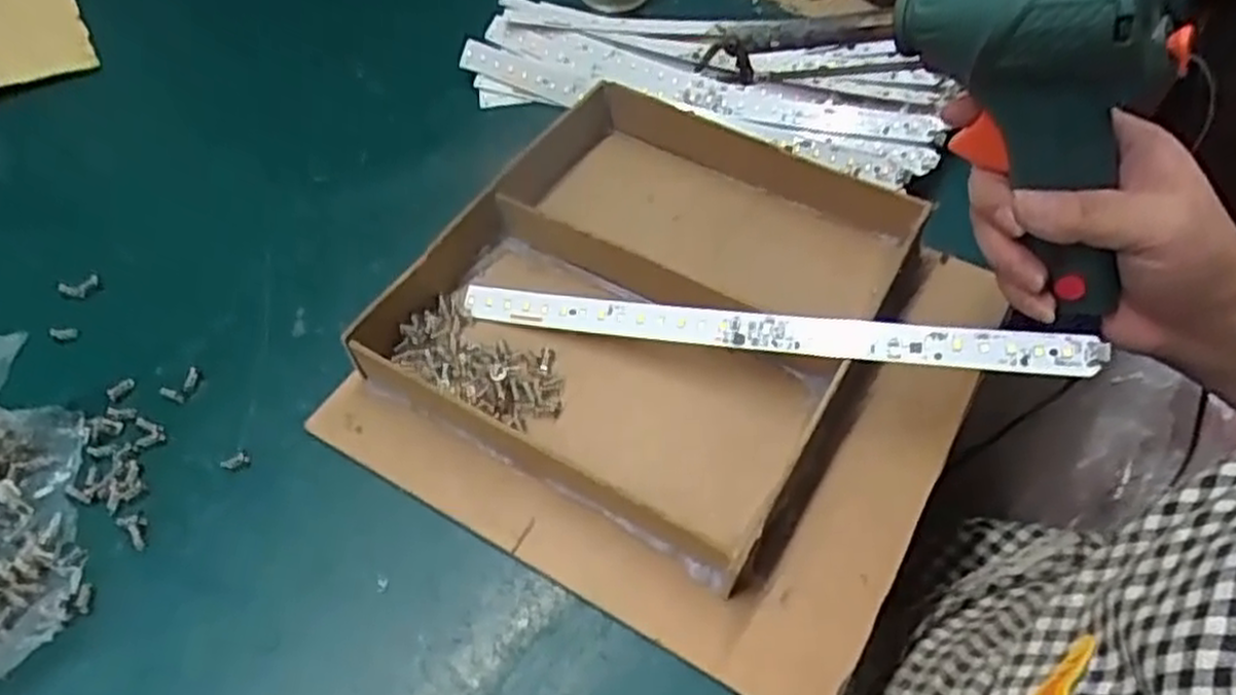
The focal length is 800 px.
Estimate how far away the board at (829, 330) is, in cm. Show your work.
Endpoints: (464, 306), (1108, 358)
True size ≈ 29.7 cm
Size in the image = sqrt((1108 - 464)^2 + (358 - 306)^2) = 646 px
Depth = focal length * true size / size in the image = 800 * 29.7 / 646 = 36.8 cm
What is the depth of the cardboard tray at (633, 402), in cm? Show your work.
Endpoints: (408, 269), (800, 497)
True size ≈ 22.5 cm
Size in the image = sqrt((800 - 408)^2 + (497 - 269)^2) = 453 px
Depth = focal length * true size / size in the image = 800 * 22.5 / 453 = 39.7 cm
